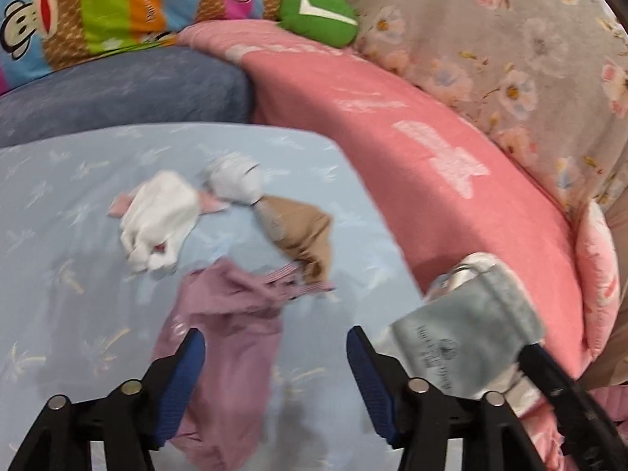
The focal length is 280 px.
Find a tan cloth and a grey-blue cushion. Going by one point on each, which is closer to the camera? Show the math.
Tan cloth: pixel (299, 228), depth ≈ 27.6 cm
Grey-blue cushion: pixel (158, 85), depth ≈ 50.9 cm
Depths: 27.6 < 50.9
Closer: tan cloth
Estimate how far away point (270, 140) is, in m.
0.415
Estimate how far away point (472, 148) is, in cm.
58.5
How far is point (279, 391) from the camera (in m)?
0.211
